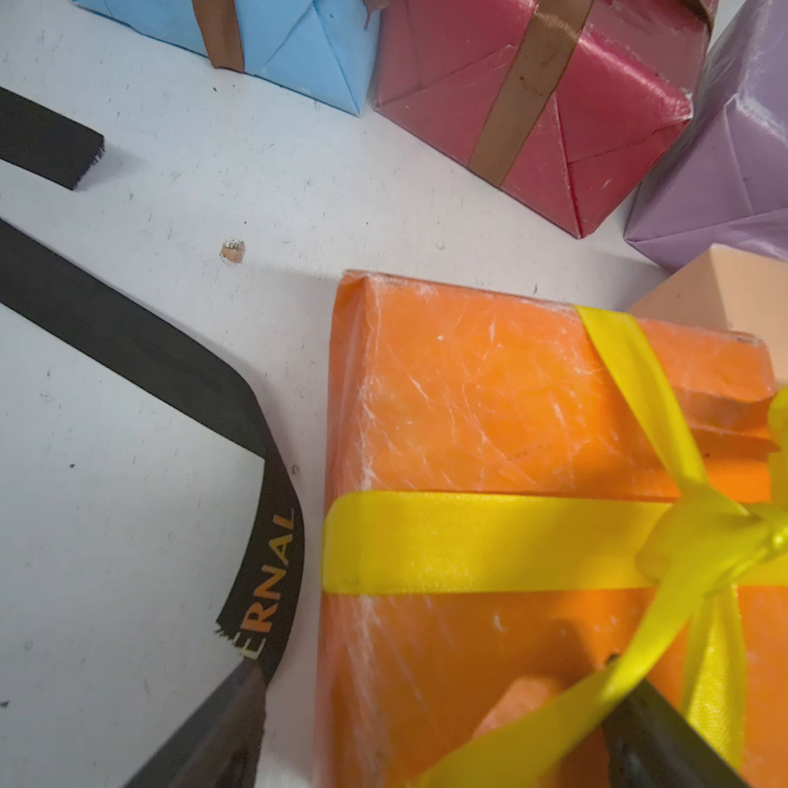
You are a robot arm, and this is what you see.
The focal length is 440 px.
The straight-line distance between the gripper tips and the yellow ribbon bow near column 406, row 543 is 25 millimetres.
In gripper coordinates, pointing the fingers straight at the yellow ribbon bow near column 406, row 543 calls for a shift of 2 millimetres to the right and 24 millimetres up.
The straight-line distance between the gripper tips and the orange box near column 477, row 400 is 58 millimetres.
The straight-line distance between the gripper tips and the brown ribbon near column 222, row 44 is 252 millimetres.
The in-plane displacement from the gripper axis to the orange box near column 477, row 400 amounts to 19 millimetres to the right and 42 millimetres up.
